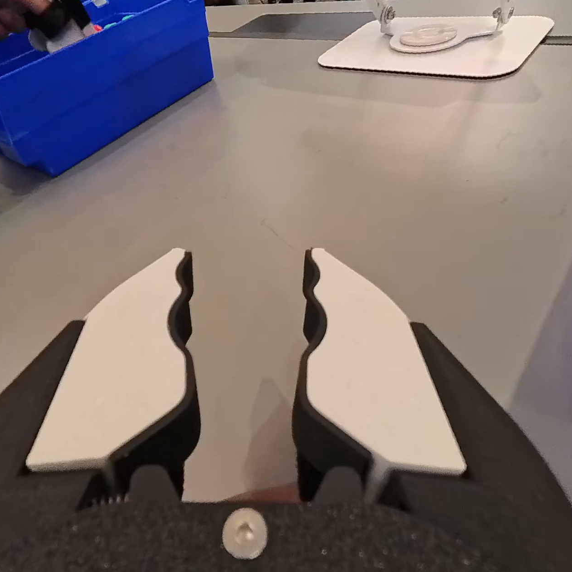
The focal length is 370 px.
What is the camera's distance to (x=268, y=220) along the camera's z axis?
281mm

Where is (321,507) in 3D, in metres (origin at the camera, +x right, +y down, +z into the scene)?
(0.005, 0.031, 0.054)

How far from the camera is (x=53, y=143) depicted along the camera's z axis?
0.36 meters

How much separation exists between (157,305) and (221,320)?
0.13m

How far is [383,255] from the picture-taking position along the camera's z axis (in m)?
0.24

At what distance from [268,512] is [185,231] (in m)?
0.26

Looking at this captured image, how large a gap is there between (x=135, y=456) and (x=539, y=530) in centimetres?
6.3

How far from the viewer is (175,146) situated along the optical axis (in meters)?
0.38

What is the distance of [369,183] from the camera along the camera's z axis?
29.4cm

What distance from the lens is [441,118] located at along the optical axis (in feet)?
1.13

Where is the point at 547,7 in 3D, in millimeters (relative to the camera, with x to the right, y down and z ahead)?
(314, -342, 478)

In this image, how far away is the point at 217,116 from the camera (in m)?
0.42

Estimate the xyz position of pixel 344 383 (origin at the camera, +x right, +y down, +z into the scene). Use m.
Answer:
(0.011, 0.020, 0.078)

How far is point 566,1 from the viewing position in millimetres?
481

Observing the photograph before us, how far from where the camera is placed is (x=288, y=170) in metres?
0.32

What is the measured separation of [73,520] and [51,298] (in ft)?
0.83
